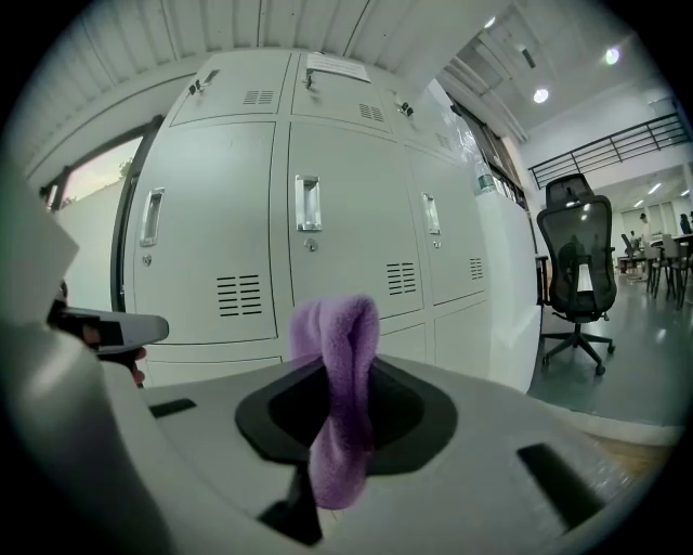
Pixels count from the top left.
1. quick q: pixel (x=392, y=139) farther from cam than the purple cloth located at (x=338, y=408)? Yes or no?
yes
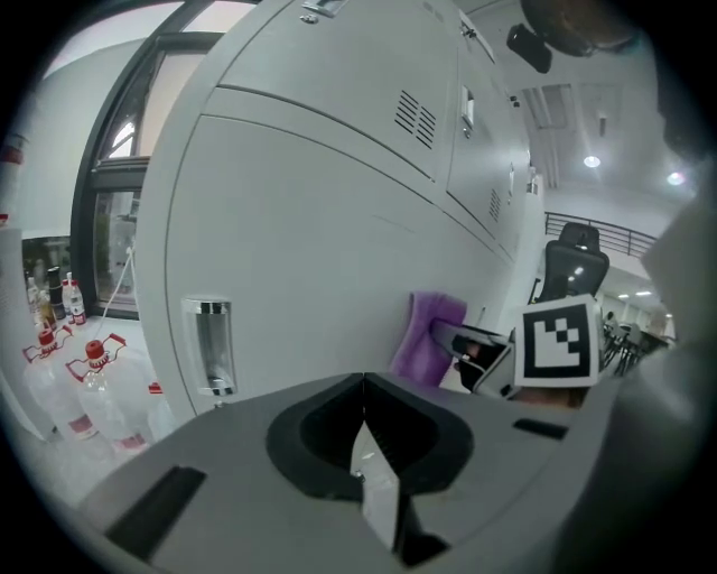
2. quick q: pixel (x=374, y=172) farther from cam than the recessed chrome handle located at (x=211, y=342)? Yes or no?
yes
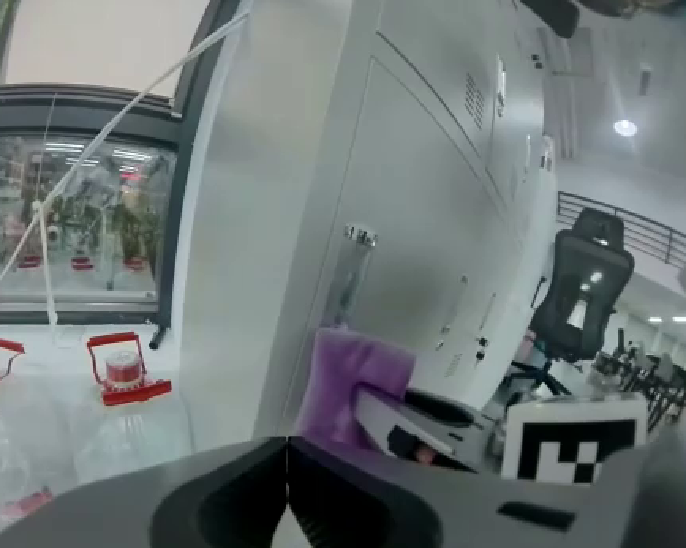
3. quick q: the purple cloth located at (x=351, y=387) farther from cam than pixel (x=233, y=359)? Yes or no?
no
